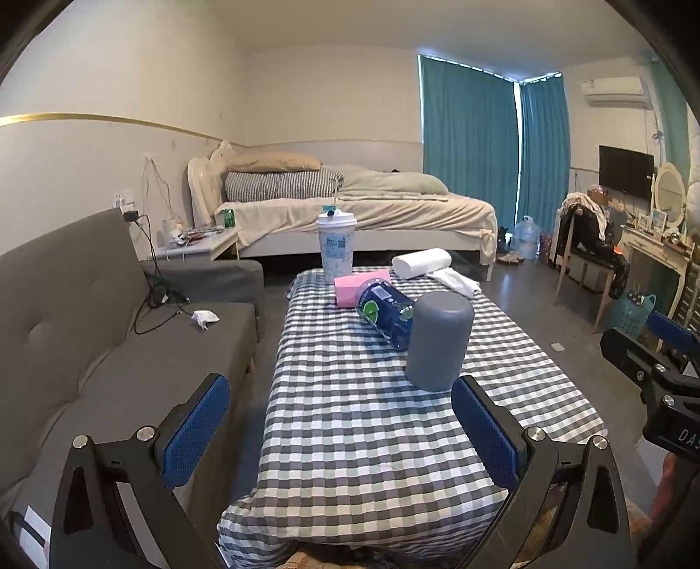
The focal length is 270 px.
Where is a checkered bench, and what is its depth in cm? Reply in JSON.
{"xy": [372, 438], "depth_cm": 23.8}
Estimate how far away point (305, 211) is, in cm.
166.5
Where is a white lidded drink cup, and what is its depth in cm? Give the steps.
Position in the image: (335, 245)
Endpoints: (319, 243), (353, 247)
Size in pixels = sqrt((353 - 319)^2 + (247 - 243)^2) = 34 px
Real size: about 7.2 cm
Depth = focal length * real size / size in pixels = 270 * 7.2 / 34 = 57.2 cm
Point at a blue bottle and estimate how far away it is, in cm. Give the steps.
Position in the image: (387, 313)
Endpoints: (376, 327), (406, 296)
Size in pixels = sqrt((406 - 376)^2 + (327 - 296)^2) = 43 px
Real size: about 6.1 cm
Depth = focal length * real size / size in pixels = 270 * 6.1 / 43 = 38.3 cm
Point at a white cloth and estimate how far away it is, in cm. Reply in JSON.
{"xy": [455, 282], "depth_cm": 54.3}
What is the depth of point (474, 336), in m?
0.388
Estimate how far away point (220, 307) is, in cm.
94.2
